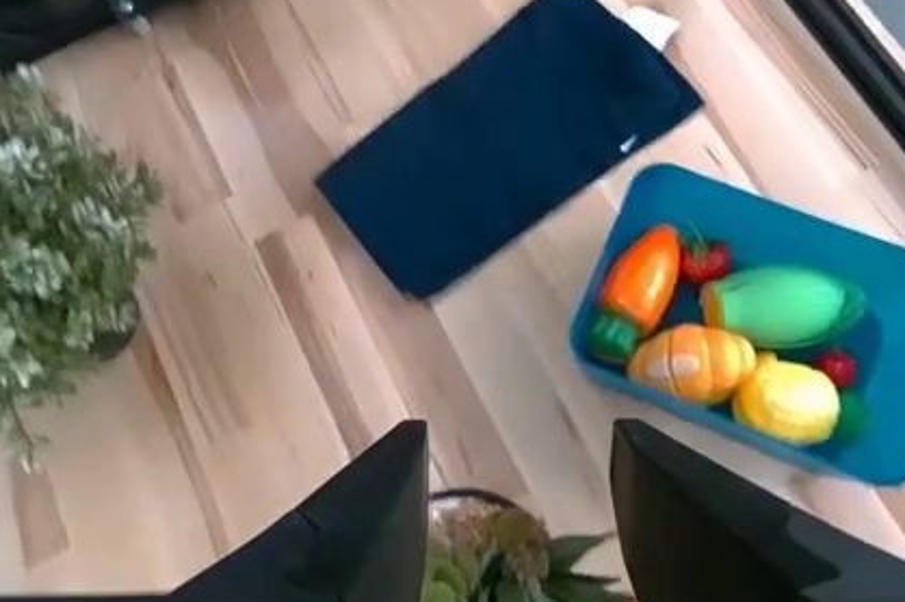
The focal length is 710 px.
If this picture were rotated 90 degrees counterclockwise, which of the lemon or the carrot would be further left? the carrot
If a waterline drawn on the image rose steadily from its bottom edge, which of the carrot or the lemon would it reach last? the carrot
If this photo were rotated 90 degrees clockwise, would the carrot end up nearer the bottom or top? bottom
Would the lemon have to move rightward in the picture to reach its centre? no
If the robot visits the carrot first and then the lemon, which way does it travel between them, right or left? right
